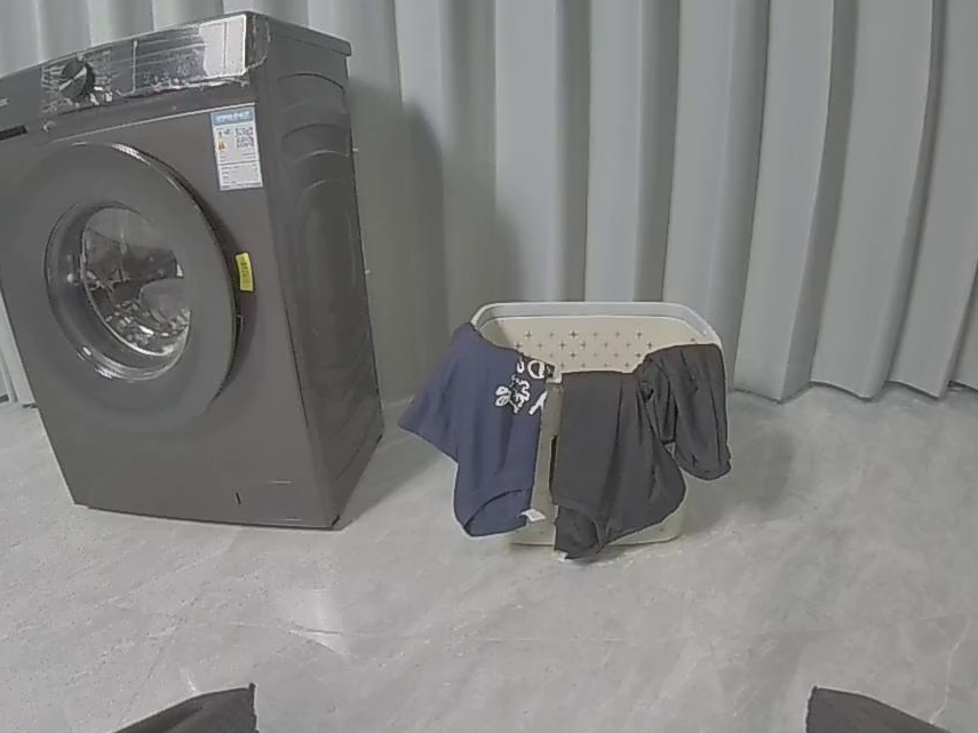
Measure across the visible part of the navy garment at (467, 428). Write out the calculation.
True size ≈ 20.6 cm
Edge pixels: (413, 400), (534, 463)
Apparent size = √((534 − 413)² + (463 − 400)²) = 136 px
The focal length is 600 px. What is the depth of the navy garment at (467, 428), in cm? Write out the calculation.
Distance from the camera = focal length × true size / apparent size = 600 × 20.6 / 136 = 90.9 cm
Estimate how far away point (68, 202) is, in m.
0.784
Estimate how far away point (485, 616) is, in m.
0.851
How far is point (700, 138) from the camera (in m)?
1.215
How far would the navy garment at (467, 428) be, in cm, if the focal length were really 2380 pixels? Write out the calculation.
Distance from the camera = focal length × true size / apparent size = 2380 × 20.6 / 136 = 360.5 cm
